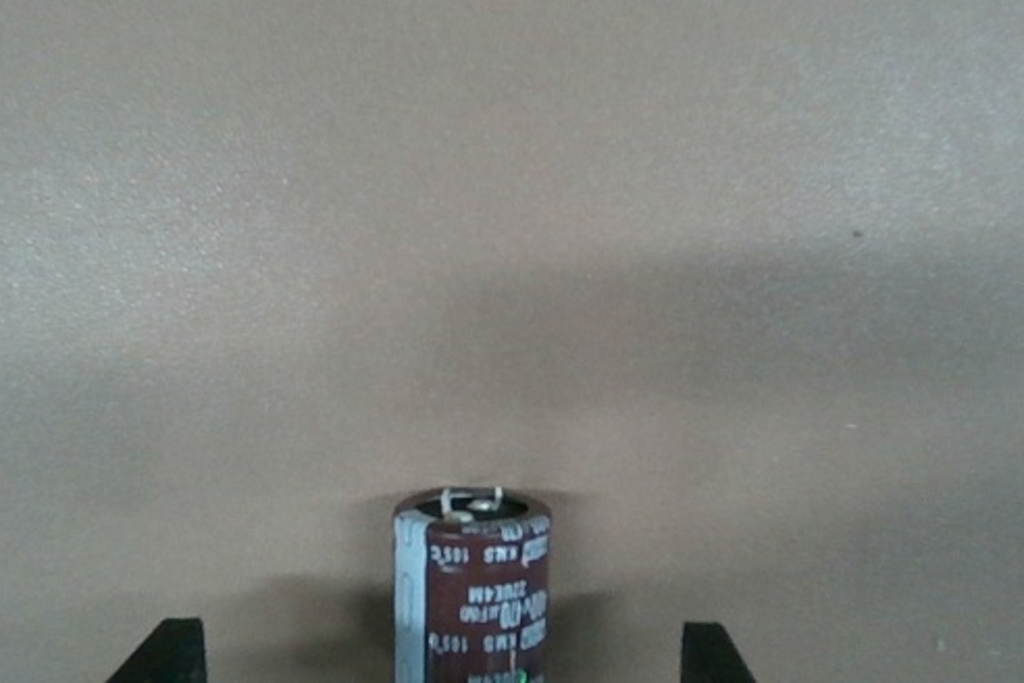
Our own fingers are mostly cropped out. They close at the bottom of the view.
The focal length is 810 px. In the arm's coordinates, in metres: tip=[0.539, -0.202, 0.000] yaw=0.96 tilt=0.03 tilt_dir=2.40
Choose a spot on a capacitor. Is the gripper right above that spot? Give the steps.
Capacitor: pixel (471, 544)
Spot straight below the gripper: (443, 665)
Gap right in the picture ≈ 0.007 m
Gap up in the picture ≈ 0.030 m
Picture right, in the arm's axes = (cos(yaw), sin(yaw)) = (cos(0.96), sin(0.96)) = (0.574, 0.819)
Picture up, in the arm's axes = (-sin(yaw), cos(yaw)) = (-0.819, 0.574)
Move = gap right · picture right + gap up · picture up = 0.007 · (0.574, 0.819) + 0.030 · (-0.819, 0.574) = (-0.021, 0.023) m
Goal = tip + move = (0.539, -0.202) + (-0.021, 0.023) = (0.518, -0.179) m
Distance to move = √((-0.021)² + 0.023²) = 0.031 m
Lined up (within 0.02 m)? 0.031 ≥ 0.02, so no
